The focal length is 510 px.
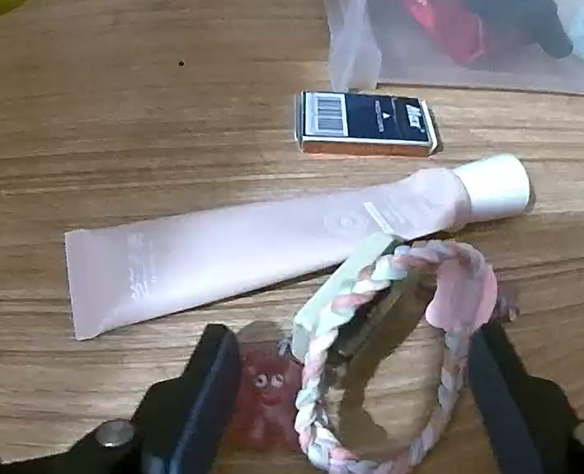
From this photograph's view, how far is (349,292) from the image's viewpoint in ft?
0.362

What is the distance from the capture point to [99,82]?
201 millimetres

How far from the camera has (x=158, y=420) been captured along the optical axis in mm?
83

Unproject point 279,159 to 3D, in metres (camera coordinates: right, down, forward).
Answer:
(-0.005, -0.027, 0.177)

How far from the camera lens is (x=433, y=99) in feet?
0.667

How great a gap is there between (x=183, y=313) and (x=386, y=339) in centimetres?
5.7

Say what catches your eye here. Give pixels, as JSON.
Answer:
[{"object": "braided pastel bracelet", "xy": [385, 359]}]

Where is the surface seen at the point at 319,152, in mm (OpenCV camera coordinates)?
(10, -30, 179)

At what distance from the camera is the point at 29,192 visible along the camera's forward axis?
164mm

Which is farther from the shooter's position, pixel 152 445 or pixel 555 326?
pixel 555 326

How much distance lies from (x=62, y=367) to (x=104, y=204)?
0.058 m

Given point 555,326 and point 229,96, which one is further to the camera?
point 229,96

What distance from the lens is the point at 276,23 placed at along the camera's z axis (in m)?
0.234

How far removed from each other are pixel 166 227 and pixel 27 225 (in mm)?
54

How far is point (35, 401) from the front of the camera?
12.1 centimetres

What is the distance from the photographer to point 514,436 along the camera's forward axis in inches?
3.10

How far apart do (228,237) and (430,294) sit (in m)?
0.061

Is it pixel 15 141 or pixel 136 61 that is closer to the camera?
pixel 15 141
